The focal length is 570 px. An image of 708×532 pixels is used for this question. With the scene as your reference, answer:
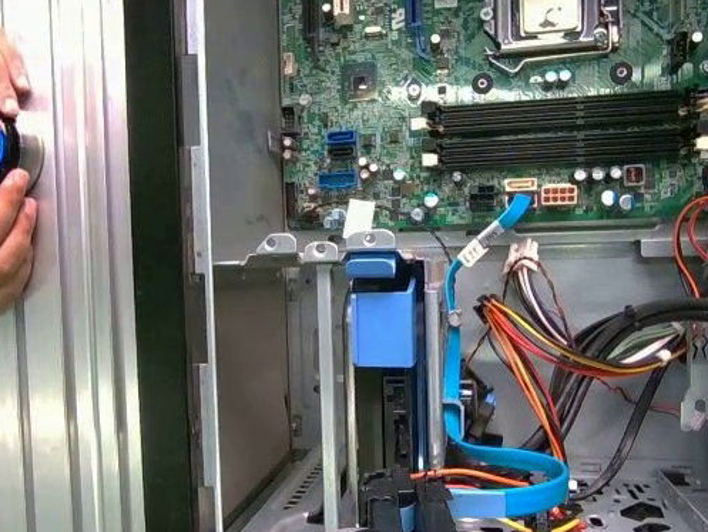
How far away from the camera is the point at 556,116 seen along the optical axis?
0.320 metres

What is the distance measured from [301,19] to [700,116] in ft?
0.781

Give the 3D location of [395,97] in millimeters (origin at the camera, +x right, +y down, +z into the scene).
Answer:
(25, -101, 344)

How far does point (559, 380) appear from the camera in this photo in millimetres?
289

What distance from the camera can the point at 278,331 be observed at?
13.83 inches

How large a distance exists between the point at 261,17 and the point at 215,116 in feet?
0.327

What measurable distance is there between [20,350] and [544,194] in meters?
0.385

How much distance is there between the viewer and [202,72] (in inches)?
8.03

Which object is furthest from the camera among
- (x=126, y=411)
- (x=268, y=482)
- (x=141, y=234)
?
(x=126, y=411)

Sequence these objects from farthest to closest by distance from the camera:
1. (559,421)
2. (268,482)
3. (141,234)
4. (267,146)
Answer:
(267,146), (268,482), (559,421), (141,234)

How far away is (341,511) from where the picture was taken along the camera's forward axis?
210 mm

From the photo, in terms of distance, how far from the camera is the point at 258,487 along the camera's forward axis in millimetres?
287

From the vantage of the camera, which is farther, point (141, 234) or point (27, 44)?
point (27, 44)

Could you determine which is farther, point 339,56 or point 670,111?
point 339,56

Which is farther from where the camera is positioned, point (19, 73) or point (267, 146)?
point (19, 73)

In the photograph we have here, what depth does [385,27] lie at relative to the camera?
0.346 metres

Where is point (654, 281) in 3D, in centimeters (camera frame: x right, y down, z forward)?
(17.5, 0.9, 32.5)

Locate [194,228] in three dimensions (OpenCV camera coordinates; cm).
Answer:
(-5.7, -1.3, 20.4)

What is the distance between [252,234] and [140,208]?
0.373 ft

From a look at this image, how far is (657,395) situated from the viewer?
1.066 feet

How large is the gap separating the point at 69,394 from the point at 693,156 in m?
0.439

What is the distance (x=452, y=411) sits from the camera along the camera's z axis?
0.873 feet
